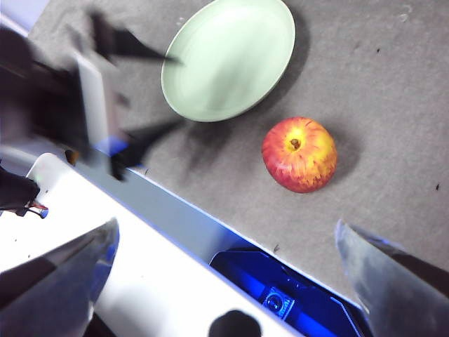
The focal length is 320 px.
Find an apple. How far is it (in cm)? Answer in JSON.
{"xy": [299, 155], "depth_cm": 28.9}
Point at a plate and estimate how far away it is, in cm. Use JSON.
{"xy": [228, 59], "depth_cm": 45.1}
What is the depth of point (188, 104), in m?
0.456
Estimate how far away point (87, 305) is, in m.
0.105
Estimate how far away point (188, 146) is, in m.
0.432
